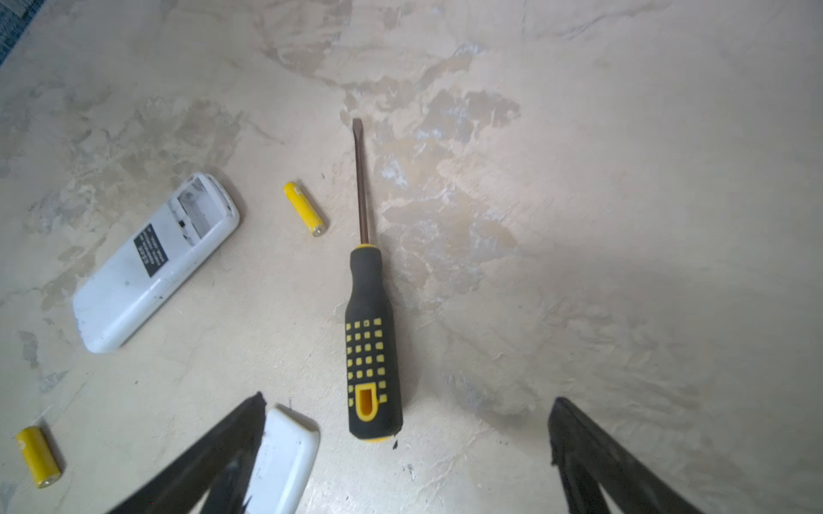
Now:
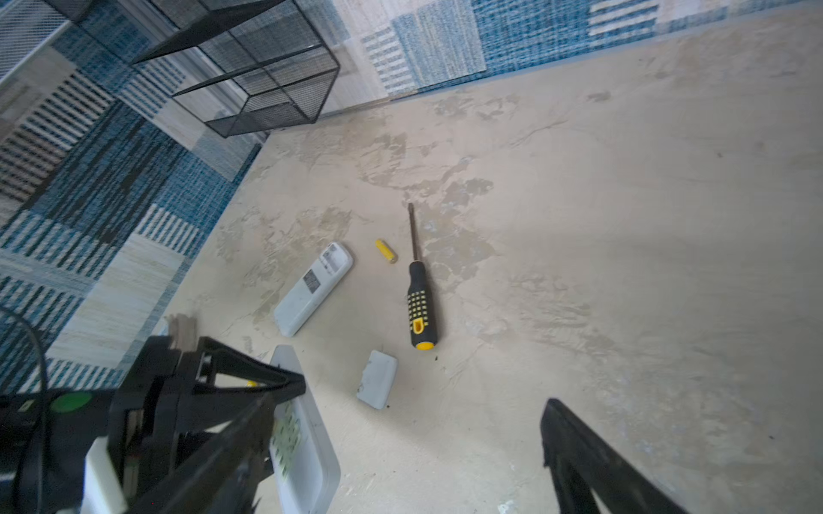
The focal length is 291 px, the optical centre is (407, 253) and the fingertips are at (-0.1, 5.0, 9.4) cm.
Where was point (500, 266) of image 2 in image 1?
[527, 278]
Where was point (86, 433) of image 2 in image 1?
out of view
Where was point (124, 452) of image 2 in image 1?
out of view
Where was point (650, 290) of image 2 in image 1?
[812, 378]
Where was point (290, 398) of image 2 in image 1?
out of view
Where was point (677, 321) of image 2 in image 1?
out of view
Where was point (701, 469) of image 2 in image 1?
out of view
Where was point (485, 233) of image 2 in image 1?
[499, 205]
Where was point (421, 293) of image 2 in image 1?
[374, 324]
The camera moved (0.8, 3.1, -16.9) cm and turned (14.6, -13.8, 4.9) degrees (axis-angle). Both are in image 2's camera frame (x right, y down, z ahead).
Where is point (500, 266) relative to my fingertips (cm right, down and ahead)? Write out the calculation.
Match in image 1: (527, 278)
Lens distortion: small
Without the rotation = (527, 278) rotated by (-14.6, 13.8, -4.9) degrees = (637, 350)
Parallax in x = 637 - 500 = 137 px
Pixels from centre = 637 - 407 = 230 px
Depth = (focal length * move right - pixels from centre * move ahead) / parallax = (291 * 0.8 - 230 * (-16.9)) / 137 = (232.8 - (-3887)) / 137 = 4119.8 / 137 = 30.1 cm
Right of the camera = (x - centre x) * depth / focal length = (500 - 407) * 30.1 / 291 = 9.6 cm
Down from the camera = (y - centre y) * depth / focal length = (266 - 253) * 30.1 / 291 = 1.3 cm
From the fingertips = (right, down, depth) - fingertips = (9.6, 1.3, 30.1) - (-0.1, 5.0, 9.4) = (9.7, -3.7, 20.7) cm
Is that point where the fingertips would close? no
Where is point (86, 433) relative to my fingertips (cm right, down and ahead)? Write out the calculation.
Match in image 1: out of view, so can't triangulate
Estimated depth ~ 15.7 cm
Right of the camera ~ -17.4 cm
Down from the camera ~ 9.2 cm
From the fingertips = (right, down, depth) - fingertips = (-17.4, 9.2, 15.7) - (-0.1, 5.0, 9.4) = (-17.3, 4.2, 6.3) cm
Is that point where the fingertips would close? no
